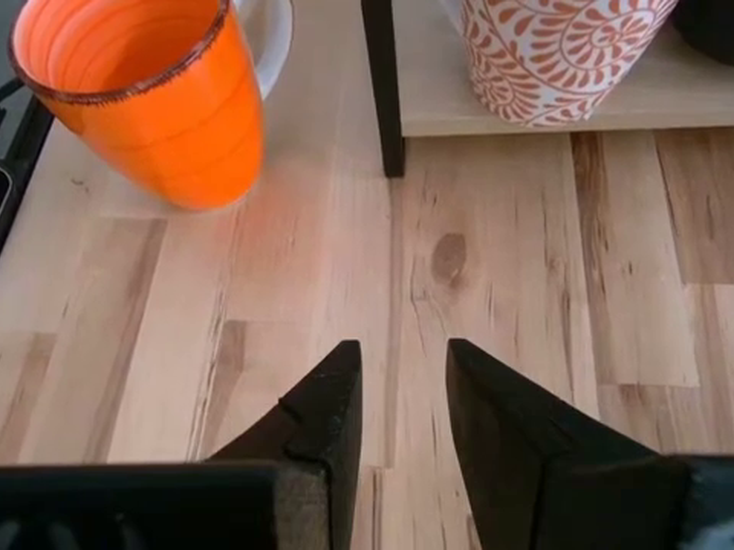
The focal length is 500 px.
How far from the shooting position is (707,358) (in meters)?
0.223

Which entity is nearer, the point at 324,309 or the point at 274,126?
the point at 324,309

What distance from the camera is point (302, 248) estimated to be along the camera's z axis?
0.261m

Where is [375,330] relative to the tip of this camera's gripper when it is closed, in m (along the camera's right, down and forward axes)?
(-0.005, 0.008, 0.131)

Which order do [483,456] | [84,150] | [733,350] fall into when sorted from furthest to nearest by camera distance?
[84,150], [733,350], [483,456]

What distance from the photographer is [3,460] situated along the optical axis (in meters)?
0.229

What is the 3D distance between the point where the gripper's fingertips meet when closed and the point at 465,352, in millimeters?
17

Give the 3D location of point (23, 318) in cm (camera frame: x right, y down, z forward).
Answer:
(-18.1, 2.3, 25.7)

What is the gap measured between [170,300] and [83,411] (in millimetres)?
66

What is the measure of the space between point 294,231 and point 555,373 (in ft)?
0.482

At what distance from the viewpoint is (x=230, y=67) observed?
19.5 cm

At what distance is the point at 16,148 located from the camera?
296mm

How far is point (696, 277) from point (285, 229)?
0.673ft

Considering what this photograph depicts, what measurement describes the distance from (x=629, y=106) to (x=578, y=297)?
9.0 centimetres

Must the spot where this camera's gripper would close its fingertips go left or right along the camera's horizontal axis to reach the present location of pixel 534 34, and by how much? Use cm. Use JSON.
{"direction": "right", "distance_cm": 4.9}

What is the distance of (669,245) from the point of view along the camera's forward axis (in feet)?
0.807

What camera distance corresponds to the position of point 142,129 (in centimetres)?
18.9

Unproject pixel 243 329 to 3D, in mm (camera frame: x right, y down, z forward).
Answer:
(-61, 27, 245)

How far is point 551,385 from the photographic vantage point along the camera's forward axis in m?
0.224

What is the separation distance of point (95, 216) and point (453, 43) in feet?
0.708

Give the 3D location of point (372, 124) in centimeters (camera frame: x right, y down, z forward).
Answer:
(0.3, -8.8, 28.9)

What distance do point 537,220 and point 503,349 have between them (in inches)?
2.82

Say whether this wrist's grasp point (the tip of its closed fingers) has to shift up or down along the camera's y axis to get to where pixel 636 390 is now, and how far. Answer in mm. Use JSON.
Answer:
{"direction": "down", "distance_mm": 32}

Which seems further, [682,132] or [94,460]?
[682,132]

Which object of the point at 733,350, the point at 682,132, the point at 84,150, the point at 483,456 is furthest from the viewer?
the point at 84,150

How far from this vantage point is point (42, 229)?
279 millimetres

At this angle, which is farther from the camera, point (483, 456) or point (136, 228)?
point (136, 228)
